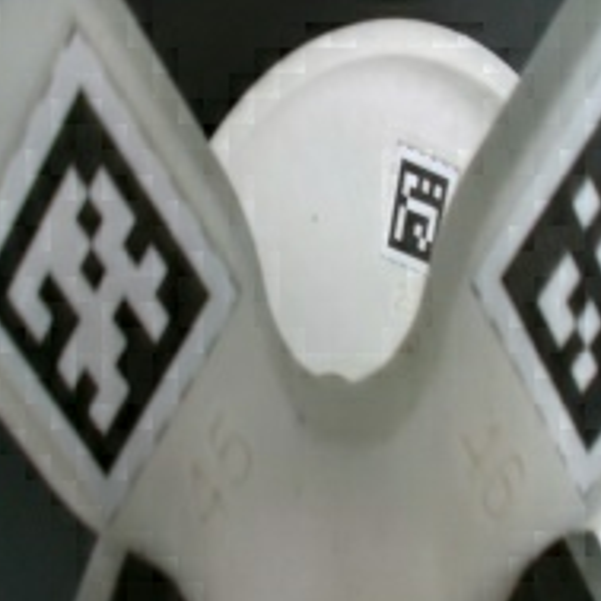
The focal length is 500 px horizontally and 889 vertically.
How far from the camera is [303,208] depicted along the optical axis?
0.19m

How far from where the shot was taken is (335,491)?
69 mm

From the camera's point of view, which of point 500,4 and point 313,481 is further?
point 500,4

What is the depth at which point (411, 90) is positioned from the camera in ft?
0.61

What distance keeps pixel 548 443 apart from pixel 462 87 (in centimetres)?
13.2

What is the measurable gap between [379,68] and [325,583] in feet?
0.44

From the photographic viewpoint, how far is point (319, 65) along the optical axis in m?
0.17

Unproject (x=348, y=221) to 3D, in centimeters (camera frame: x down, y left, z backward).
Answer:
(-1.7, -1.8, -19.2)

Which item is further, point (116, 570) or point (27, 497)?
point (27, 497)

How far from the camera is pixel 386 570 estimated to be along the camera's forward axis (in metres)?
0.07

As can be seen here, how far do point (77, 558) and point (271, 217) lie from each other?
0.358 ft

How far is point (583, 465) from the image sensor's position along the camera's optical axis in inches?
2.69

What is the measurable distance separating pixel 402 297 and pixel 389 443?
0.443 feet

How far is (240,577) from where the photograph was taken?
72 mm

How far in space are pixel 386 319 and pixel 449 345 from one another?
0.446 feet

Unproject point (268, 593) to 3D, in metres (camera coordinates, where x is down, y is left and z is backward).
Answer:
(0.024, 0.005, -0.072)

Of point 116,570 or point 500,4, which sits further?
point 500,4

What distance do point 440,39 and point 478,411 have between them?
0.418 feet

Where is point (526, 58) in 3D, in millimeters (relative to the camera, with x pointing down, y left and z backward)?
(-53, -89, -196)

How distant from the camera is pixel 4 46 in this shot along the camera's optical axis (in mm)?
57

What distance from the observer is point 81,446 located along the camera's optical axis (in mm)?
67
